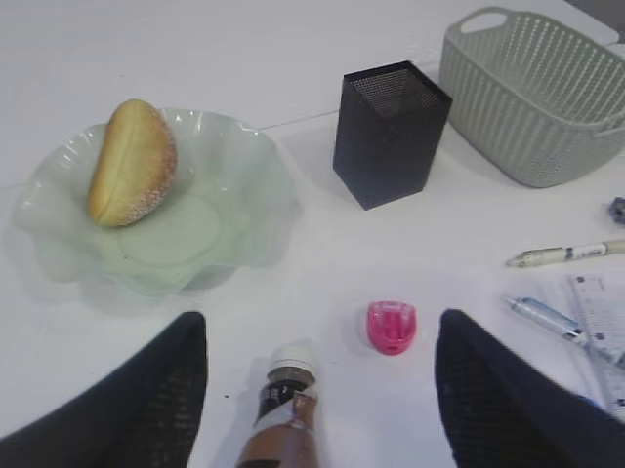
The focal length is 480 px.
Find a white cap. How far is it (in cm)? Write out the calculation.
Position in the image: (289, 356)
Opposite edges: (272, 356), (316, 364)
Apparent size = √((316 − 272)² + (364 − 356)²) = 45 px
Physical size ≈ 3.0 cm
Depth = focal length × physical size / apparent size = 480 × 3.0 / 45 = 32.0 cm
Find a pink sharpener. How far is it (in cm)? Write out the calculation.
Position in the image: (392, 321)
Opposite edges: (392, 301), (392, 354)
Apparent size = 354 − 301 = 53 px
Physical size ≈ 4.0 cm
Depth = focal length × physical size / apparent size = 480 × 4.0 / 53 = 36.2 cm
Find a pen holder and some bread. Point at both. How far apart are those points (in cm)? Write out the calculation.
Pen holder: pixel (374, 127), depth ≈ 40.4 cm
Bread: pixel (135, 170), depth ≈ 40.2 cm
Difference in the image plane ≈ 20.3 cm
Depth difference = 40.4 − 40.2 = 0.2 cm
Straight-line distance = √(difference in the image plane² + depth difference²) = √(20.3² + 0.2²) = 20.3 cm
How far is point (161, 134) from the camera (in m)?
0.423
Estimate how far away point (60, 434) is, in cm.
6.8
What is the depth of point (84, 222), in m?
0.416
